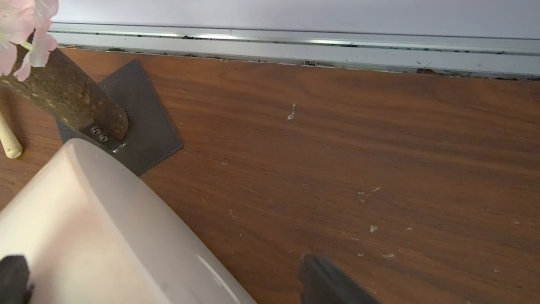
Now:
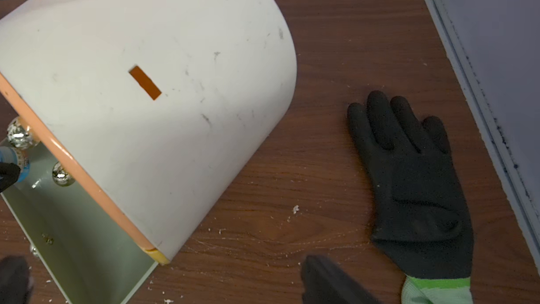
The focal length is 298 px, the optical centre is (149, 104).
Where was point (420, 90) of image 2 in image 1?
out of view
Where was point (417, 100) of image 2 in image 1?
out of view
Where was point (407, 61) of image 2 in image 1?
out of view
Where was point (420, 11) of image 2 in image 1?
out of view
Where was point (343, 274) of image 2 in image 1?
on the gripper
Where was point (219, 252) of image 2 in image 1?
out of view
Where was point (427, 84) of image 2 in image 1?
out of view
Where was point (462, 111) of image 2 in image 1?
out of view
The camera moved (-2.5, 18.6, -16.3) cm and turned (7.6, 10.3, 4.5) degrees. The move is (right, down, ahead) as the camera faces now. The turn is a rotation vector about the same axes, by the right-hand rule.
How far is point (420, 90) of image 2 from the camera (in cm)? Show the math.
In image 1: out of view, so can't triangulate
Depth by eye ≈ 39.8 cm
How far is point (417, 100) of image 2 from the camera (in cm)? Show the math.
In image 1: out of view, so can't triangulate
Depth by eye ≈ 39.3 cm
